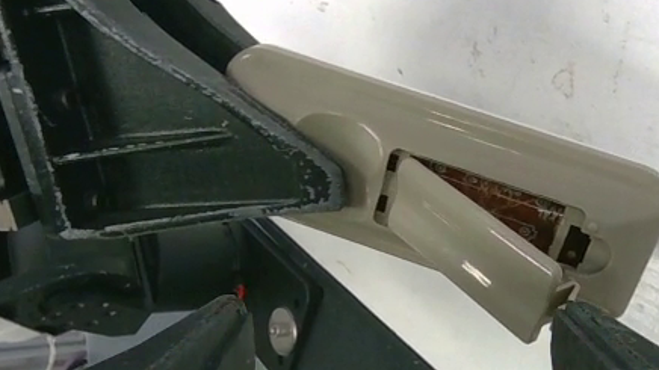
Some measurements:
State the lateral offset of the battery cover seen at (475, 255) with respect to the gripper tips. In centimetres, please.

Right by 1.9 centimetres

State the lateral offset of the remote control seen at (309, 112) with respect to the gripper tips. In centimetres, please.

Left by 2.7 centimetres

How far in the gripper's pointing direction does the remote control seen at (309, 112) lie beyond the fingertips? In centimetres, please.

6.2 centimetres

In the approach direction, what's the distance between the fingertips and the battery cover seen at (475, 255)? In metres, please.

0.022 metres

